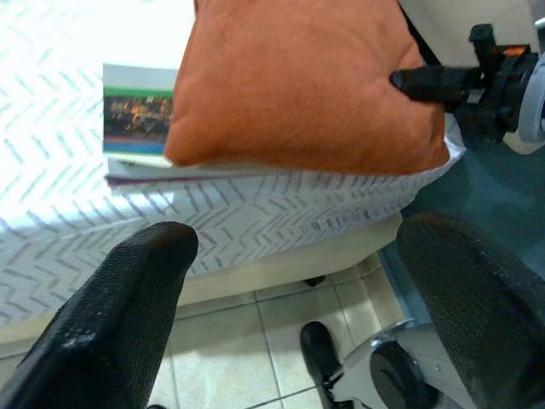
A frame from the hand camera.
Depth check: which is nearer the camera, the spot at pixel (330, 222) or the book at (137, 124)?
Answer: the book at (137, 124)
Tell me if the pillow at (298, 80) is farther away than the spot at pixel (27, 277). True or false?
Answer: false
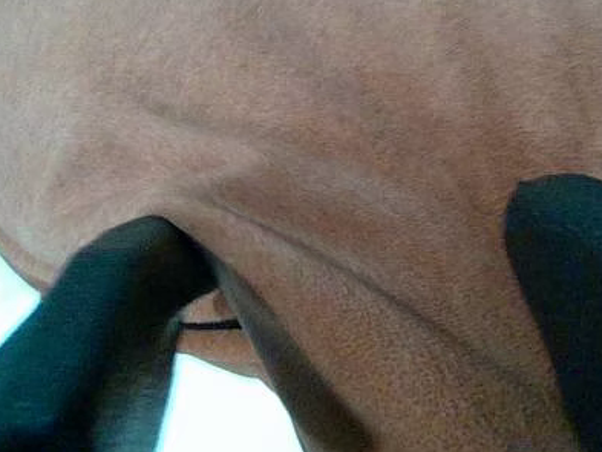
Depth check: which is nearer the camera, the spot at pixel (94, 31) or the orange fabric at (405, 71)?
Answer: the orange fabric at (405, 71)
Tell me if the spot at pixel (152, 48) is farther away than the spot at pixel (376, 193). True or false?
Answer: true
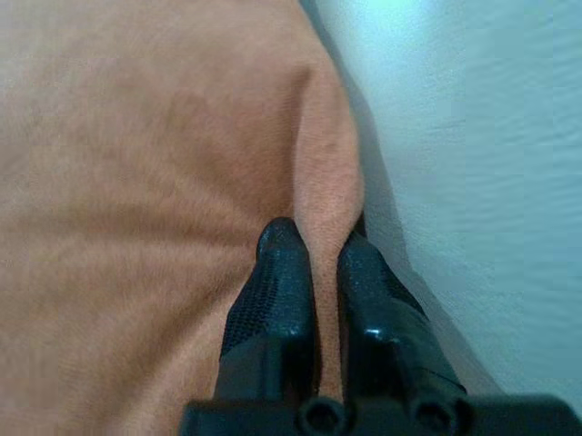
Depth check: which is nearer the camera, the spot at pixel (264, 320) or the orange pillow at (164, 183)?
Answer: the spot at pixel (264, 320)
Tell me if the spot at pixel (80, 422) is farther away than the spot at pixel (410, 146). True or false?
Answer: false
